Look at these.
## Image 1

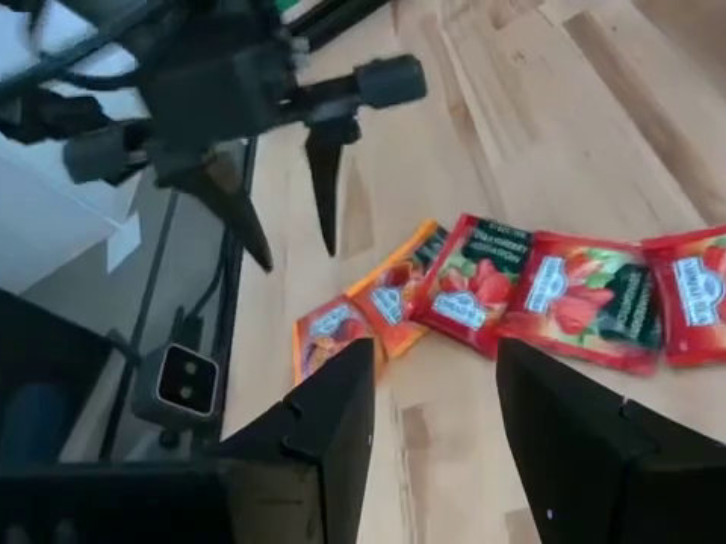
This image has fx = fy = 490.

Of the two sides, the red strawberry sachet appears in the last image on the right.
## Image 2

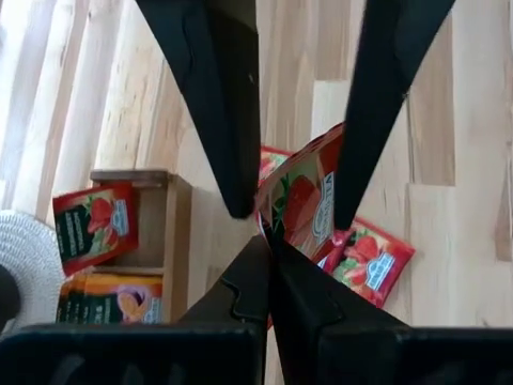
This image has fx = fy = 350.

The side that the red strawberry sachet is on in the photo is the left.
